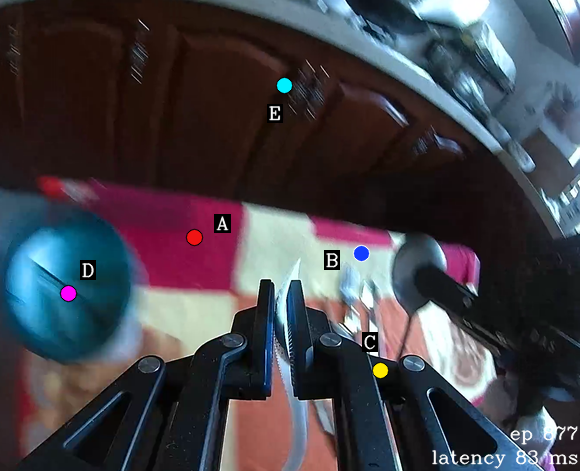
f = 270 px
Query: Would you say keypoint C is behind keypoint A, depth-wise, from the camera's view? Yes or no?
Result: No.
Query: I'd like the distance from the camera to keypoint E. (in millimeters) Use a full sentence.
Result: From the lens, keypoint E is about 576 mm away.
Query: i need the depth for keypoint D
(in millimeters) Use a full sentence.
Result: The estimated depth of keypoint D from the camera is 160 mm.
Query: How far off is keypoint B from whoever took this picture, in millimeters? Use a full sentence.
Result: In camera coordinates, keypoint B has a depth of 413 mm.
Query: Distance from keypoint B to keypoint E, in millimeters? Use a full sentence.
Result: The distance of keypoint E from keypoint B is about 440 mm.
